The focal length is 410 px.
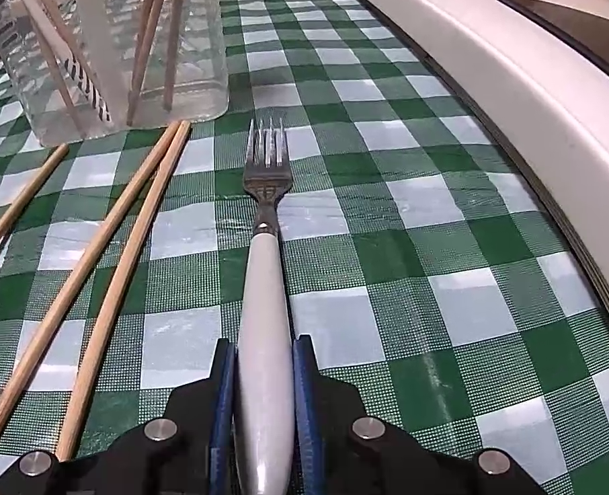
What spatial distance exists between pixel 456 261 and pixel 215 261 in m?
0.10

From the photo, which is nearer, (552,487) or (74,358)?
(552,487)

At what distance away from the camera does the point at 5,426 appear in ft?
0.38

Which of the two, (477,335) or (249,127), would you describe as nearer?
(477,335)

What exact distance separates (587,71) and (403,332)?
8.35 inches

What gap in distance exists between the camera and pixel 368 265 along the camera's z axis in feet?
0.55

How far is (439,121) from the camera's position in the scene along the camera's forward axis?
244 mm

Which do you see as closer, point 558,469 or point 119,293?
point 558,469

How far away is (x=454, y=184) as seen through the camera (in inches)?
7.95

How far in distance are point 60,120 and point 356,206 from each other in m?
0.20

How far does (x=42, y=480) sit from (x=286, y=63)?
31.3 cm

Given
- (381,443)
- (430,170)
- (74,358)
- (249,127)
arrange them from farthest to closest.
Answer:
(249,127) > (430,170) > (74,358) > (381,443)

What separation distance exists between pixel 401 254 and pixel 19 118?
313 mm

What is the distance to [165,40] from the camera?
0.21 m

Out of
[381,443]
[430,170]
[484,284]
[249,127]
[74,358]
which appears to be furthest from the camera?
[249,127]

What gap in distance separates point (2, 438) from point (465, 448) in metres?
0.17

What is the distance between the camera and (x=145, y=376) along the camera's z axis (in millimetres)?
136

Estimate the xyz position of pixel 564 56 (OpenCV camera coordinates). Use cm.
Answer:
(17.7, -12.6, 21.5)

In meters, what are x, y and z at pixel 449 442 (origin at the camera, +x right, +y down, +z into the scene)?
(0.049, 0.063, 0.120)

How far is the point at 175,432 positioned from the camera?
7.5 cm

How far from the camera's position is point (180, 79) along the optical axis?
0.23 meters

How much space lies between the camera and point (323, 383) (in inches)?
3.84

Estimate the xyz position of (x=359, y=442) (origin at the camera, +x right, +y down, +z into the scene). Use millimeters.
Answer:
(12, 39, 75)
